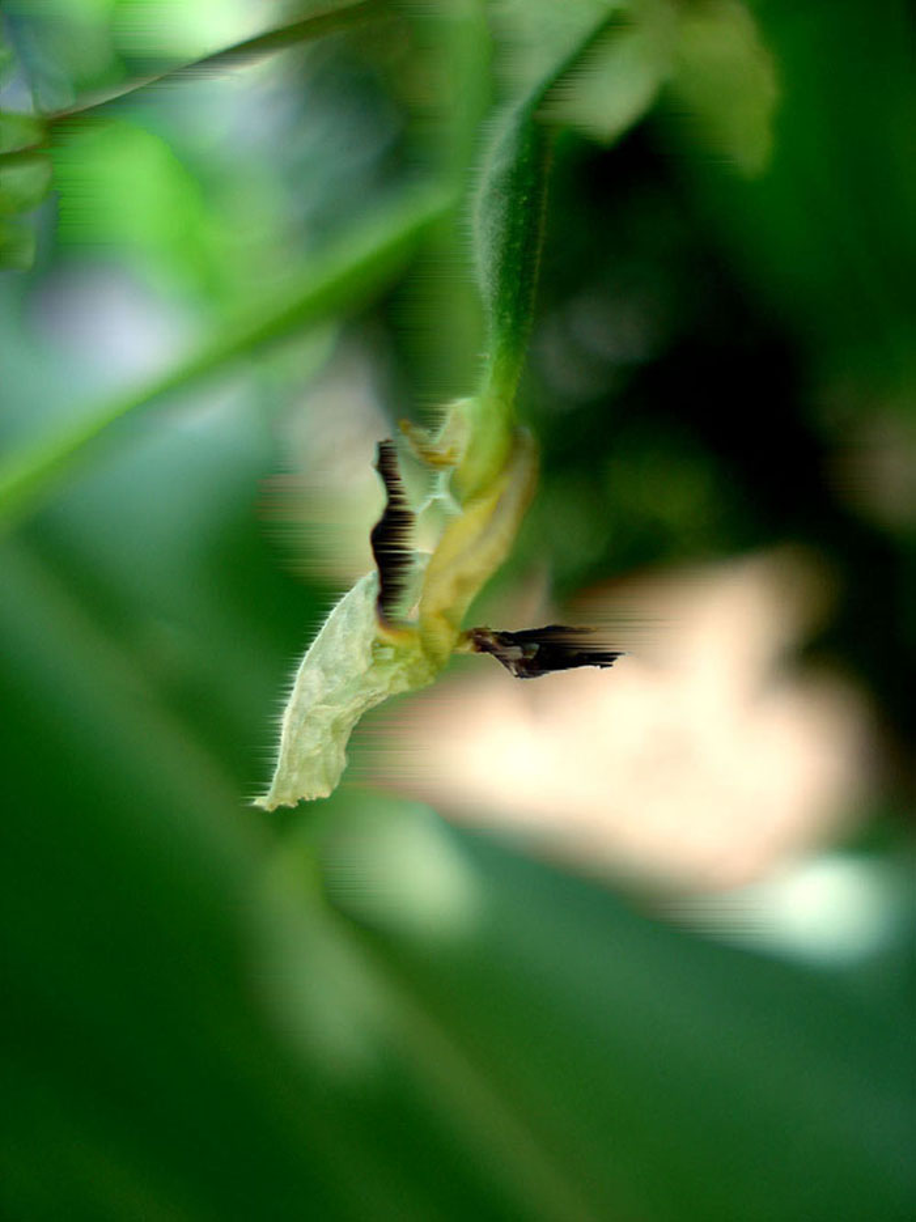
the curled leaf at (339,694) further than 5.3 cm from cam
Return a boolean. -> True
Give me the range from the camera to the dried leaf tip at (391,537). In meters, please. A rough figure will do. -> 0.10 m
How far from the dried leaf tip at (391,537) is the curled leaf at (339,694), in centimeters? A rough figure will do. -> 1 cm
